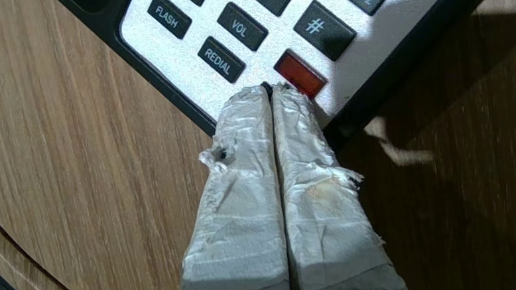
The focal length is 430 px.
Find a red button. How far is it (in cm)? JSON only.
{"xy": [290, 67], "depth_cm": 12.2}
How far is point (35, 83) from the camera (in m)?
0.20
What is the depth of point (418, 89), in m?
0.14
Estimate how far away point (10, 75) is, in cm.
20.2
